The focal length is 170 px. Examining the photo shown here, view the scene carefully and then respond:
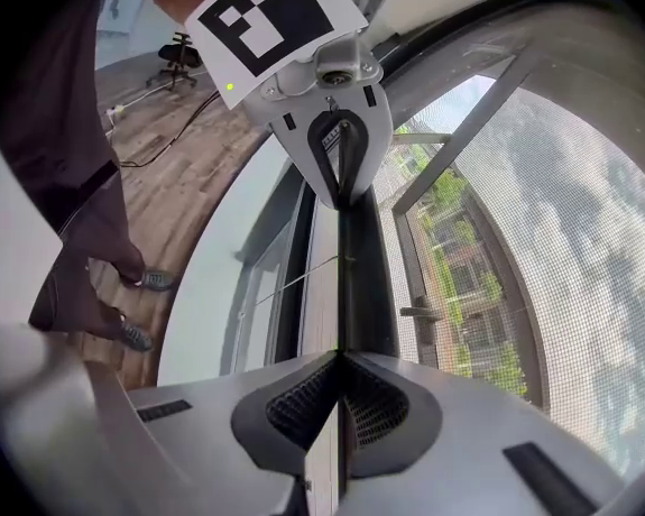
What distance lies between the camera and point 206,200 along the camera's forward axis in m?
1.135

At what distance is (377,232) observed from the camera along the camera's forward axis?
5.56 inches

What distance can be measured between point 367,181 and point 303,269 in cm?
16.1

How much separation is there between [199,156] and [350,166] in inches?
68.93

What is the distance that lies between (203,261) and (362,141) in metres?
1.052

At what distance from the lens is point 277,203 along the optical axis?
0.646m

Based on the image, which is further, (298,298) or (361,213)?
(298,298)

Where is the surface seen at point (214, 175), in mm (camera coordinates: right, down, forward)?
(-908, -692, 1247)

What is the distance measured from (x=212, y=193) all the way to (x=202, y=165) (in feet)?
1.081

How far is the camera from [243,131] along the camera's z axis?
1645 mm

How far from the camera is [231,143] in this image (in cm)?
148.6

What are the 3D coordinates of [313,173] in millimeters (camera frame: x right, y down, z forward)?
(-9, -74, 141)

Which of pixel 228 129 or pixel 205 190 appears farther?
pixel 228 129

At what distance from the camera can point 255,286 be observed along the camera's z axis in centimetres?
95.8

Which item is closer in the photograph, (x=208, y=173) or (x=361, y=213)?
(x=361, y=213)

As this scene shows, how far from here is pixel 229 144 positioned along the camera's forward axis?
1.460 m

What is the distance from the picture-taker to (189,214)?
1.023m

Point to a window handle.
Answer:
(418,310)
